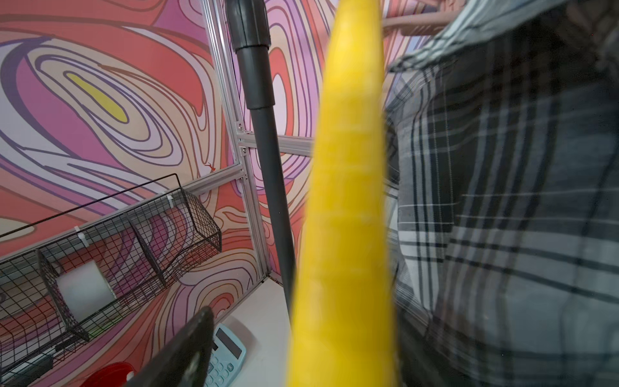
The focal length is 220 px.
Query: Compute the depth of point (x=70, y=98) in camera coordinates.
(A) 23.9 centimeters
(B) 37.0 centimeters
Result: B
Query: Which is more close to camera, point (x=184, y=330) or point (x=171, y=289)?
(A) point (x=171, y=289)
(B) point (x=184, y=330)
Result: B
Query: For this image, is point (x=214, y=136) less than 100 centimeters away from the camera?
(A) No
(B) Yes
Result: B
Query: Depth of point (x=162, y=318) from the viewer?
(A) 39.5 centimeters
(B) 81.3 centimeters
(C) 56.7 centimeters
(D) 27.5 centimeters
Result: C
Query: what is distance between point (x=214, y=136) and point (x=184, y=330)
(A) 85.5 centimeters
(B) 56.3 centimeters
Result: B
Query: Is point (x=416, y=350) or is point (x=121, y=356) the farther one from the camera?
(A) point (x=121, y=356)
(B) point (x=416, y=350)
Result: A
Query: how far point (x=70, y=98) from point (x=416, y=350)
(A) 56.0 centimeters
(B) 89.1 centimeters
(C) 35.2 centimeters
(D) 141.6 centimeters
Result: A
